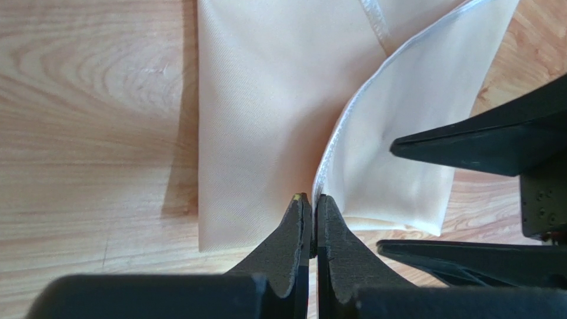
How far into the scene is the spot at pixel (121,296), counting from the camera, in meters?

About 0.033 m.

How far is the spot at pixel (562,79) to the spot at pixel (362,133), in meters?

About 0.103 m.

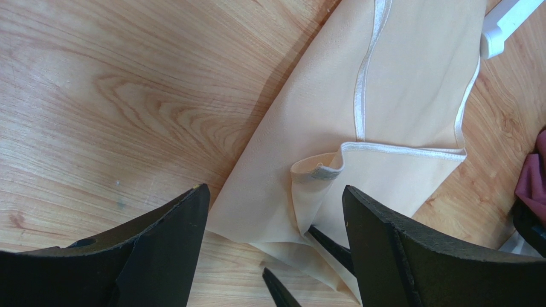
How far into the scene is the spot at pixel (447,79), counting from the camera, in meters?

About 0.286 m.

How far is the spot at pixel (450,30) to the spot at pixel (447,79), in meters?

About 0.048 m.

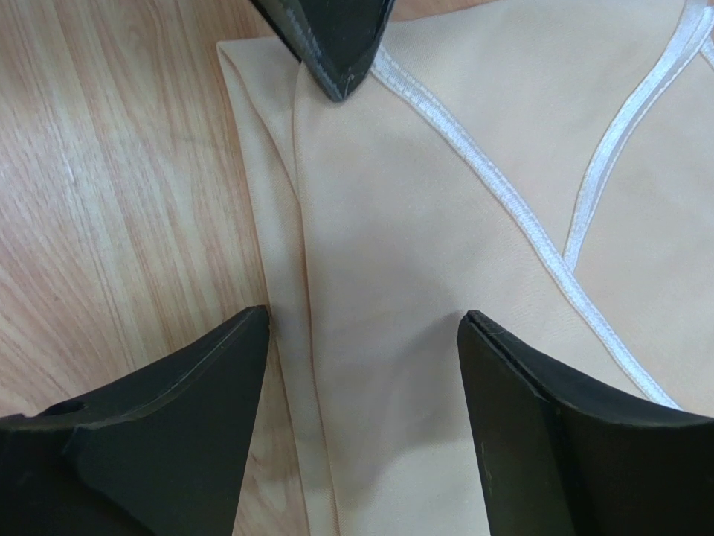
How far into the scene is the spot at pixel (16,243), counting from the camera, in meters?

About 0.131 m.

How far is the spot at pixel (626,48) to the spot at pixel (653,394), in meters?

About 0.161 m.

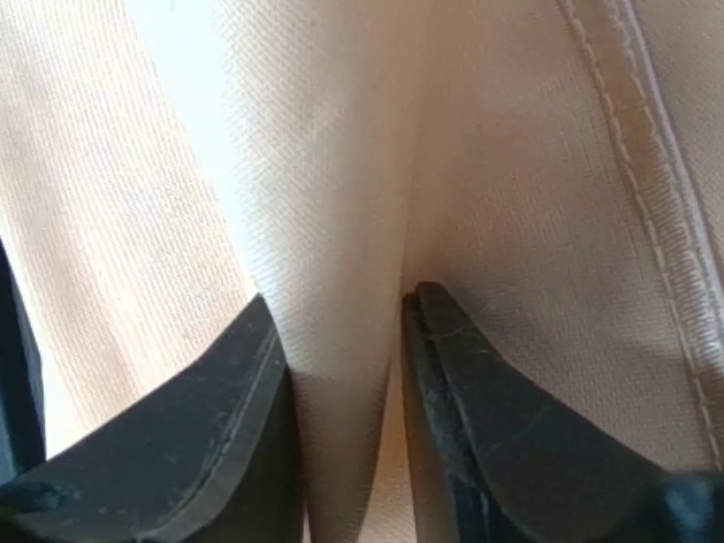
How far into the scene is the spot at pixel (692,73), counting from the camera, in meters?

About 0.114 m.

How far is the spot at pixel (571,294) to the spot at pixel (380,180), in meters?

About 0.028 m.

